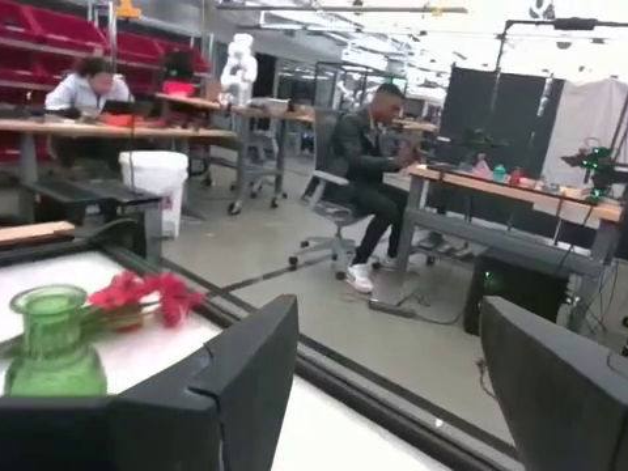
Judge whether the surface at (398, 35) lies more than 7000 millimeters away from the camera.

No.

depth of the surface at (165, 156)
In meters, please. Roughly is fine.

3.03 meters.

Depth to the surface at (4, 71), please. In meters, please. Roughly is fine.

3.53 meters.

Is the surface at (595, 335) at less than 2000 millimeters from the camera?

No.

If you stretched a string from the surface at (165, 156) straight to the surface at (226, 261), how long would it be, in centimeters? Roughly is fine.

85 centimeters.

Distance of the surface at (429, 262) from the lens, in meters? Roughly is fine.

3.32 meters.

